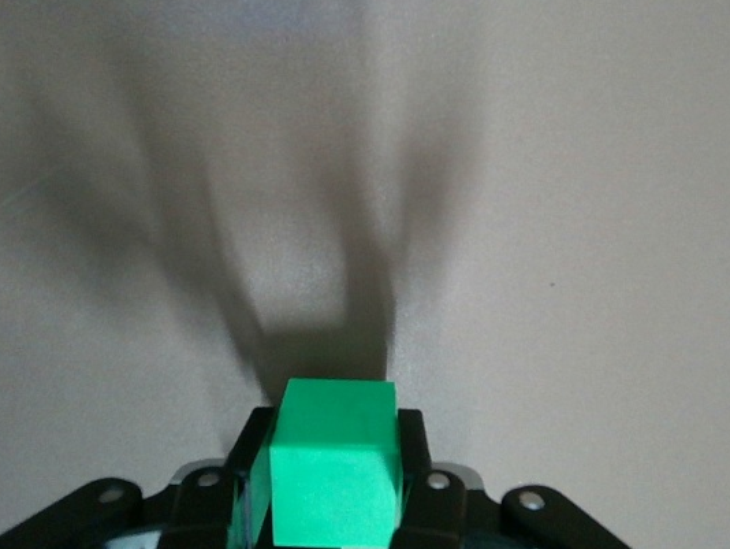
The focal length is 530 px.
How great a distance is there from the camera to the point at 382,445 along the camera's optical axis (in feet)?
0.453

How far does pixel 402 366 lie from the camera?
18.4 cm

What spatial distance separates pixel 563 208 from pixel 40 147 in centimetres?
15.2

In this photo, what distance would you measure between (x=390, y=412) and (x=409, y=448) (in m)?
0.016

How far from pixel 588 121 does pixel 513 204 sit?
3.2 cm

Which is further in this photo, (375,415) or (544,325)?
(544,325)

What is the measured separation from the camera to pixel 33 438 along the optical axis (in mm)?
180

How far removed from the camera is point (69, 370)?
17.1 cm

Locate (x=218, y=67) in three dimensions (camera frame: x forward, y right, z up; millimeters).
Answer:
(138, -39, 54)

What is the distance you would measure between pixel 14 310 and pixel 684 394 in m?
0.234

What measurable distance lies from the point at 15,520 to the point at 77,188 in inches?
5.11

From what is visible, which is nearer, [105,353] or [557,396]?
[105,353]

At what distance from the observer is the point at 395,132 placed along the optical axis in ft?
0.491

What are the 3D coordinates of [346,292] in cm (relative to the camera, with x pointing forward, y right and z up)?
(17.0, -0.6, -0.6)

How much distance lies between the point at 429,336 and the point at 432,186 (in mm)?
52

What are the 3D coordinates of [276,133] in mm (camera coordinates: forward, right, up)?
(146, -24, 39)

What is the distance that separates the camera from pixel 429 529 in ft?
0.319

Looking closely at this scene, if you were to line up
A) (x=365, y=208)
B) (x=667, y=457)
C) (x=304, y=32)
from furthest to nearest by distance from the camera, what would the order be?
(x=667, y=457), (x=365, y=208), (x=304, y=32)

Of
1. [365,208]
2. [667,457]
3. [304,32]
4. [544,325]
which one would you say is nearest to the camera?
[304,32]

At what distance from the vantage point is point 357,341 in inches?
7.01

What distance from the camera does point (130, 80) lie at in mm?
137

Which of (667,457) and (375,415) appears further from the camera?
(667,457)

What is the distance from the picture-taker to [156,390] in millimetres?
178
